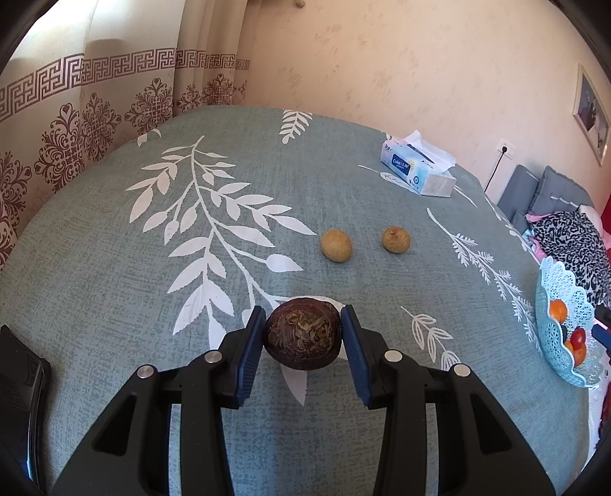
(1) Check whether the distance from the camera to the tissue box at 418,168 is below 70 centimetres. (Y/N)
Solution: Y
